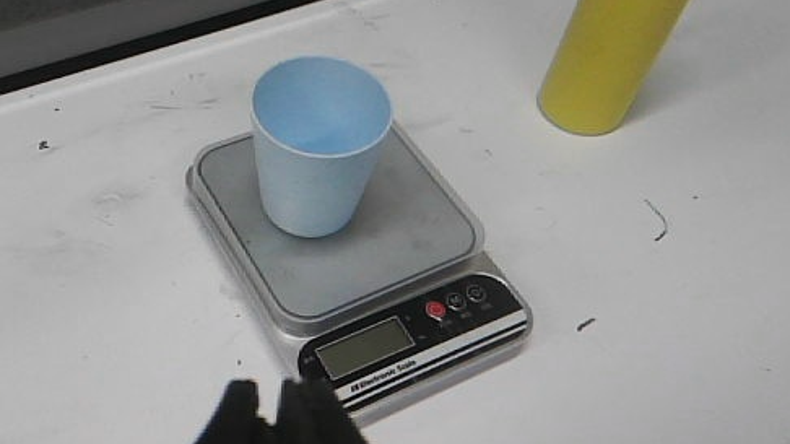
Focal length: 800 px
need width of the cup About 2.6 inches, judging by the image.
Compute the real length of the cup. That's around 3.8 inches.
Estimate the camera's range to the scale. The camera is 17.9 inches from the scale.
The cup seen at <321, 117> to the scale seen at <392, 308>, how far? 4.6 inches
